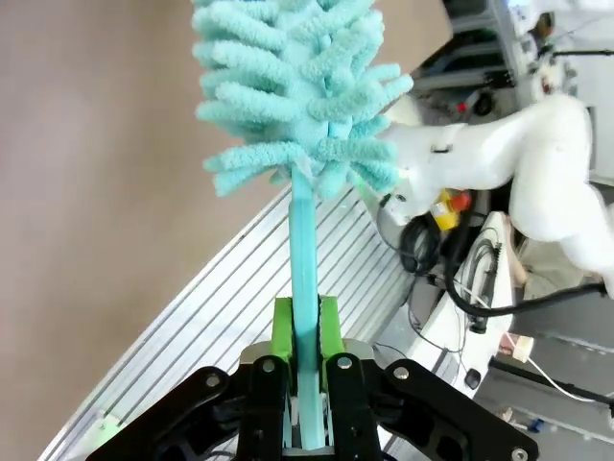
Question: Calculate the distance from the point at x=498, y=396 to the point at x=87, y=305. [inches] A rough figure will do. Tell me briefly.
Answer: ~102 in

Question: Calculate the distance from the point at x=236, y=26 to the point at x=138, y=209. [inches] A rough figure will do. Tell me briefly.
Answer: ~10 in

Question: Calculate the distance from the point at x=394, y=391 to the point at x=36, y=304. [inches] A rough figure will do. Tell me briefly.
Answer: ~12 in

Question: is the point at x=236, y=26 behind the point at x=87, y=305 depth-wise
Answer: no

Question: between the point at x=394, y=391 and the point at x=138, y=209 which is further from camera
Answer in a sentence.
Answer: The point at x=138, y=209, it's more distant.

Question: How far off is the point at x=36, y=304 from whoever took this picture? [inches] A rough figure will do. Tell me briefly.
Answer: Looks like 9 in.

